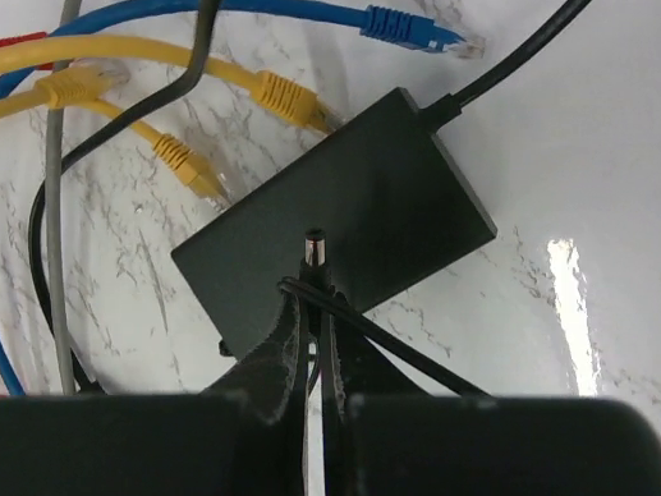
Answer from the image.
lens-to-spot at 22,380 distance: 11 inches.
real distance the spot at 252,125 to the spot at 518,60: 4 inches.
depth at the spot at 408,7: 7 inches.
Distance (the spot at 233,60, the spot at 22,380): 8 inches.
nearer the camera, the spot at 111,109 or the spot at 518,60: The spot at 518,60.
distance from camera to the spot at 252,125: 8 inches.
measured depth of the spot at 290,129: 8 inches.
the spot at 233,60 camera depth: 8 inches.
